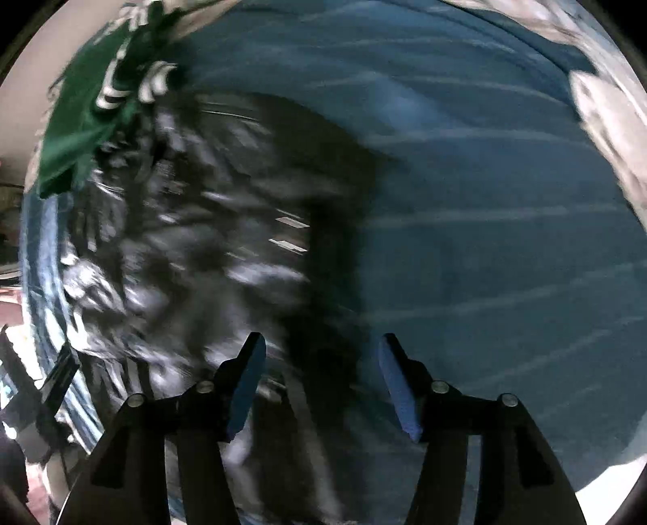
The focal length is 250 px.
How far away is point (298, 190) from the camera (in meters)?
0.17

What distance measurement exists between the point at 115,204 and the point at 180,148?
0.317ft

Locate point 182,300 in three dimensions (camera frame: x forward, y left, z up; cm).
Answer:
(19.3, 12.4, -2.5)

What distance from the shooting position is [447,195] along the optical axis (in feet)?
0.53

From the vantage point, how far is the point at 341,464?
0.20m

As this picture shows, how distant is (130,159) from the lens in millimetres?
173

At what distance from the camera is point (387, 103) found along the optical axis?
0.16 m

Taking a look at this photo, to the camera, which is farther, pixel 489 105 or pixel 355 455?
pixel 355 455

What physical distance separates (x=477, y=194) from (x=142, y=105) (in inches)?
12.57

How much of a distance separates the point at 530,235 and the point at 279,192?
212mm

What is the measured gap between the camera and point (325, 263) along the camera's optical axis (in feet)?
0.58

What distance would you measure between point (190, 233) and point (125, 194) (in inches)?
3.92

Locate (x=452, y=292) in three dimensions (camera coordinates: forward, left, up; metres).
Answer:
(0.171, -0.097, -0.015)

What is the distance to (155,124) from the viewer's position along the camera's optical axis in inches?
6.55

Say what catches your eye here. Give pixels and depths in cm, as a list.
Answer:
- blurry black garment [210, 250]: 18.5 cm

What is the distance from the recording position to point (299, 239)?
0.18 metres
